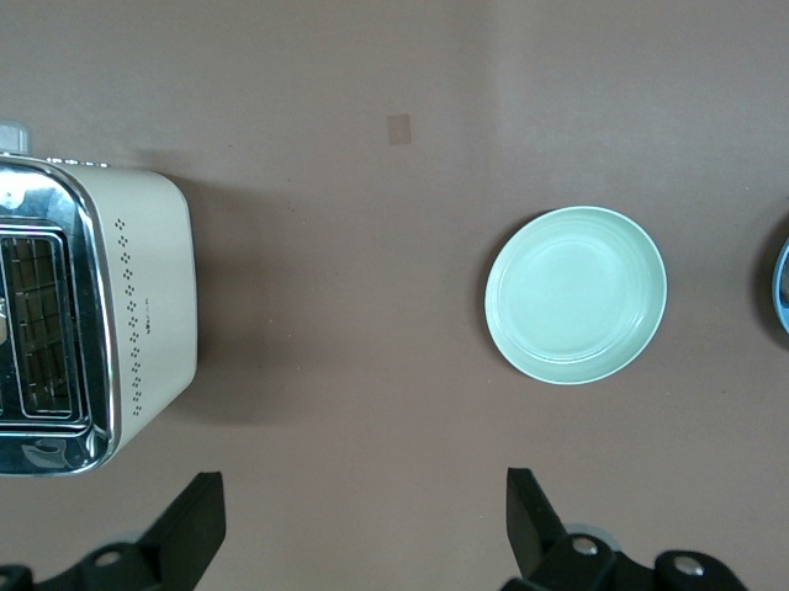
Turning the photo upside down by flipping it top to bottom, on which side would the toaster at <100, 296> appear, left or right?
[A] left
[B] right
[A]
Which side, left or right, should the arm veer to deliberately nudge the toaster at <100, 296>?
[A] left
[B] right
[A]
